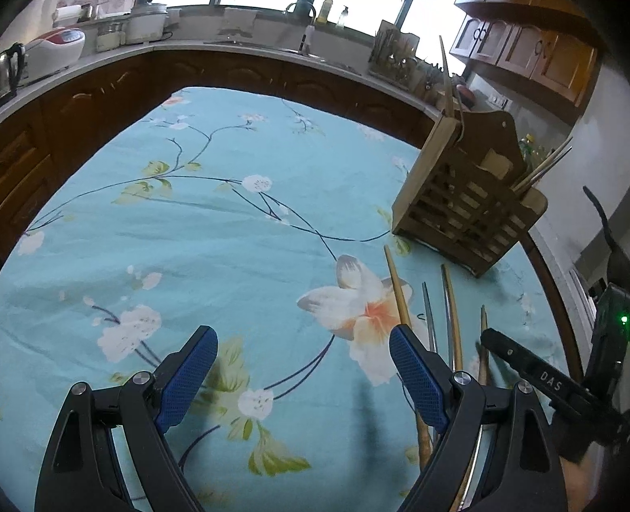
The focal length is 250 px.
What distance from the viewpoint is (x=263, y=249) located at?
190 mm

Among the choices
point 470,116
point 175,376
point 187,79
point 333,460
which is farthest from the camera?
point 187,79

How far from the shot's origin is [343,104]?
3.412 ft

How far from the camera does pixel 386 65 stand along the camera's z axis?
1.120m

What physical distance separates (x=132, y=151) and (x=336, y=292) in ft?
0.908

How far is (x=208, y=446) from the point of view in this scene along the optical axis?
9.3 centimetres

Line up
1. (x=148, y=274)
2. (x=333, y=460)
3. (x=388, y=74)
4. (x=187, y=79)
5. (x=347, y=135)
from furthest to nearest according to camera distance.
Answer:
(x=388, y=74)
(x=187, y=79)
(x=347, y=135)
(x=148, y=274)
(x=333, y=460)

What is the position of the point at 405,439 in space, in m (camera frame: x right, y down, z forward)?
(0.063, 0.123, 0.126)

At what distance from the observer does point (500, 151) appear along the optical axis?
0.211 m

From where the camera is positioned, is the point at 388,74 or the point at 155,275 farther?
the point at 388,74

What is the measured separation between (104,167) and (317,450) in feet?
1.049

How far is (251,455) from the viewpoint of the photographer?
3.86 inches

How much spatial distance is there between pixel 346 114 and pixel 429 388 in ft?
4.103

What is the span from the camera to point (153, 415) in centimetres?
5.3

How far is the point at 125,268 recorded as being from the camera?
13.7 centimetres

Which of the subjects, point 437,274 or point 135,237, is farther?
point 437,274

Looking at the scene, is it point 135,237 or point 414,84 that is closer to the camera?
point 135,237

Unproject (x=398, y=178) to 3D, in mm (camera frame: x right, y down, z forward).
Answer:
(129, -119, 359)

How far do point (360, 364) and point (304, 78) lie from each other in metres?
1.196

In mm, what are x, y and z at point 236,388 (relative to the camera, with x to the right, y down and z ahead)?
(-43, 74, 120)

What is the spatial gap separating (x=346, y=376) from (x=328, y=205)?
0.167m

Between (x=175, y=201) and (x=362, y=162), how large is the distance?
0.881ft

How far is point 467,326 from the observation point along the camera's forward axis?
210mm
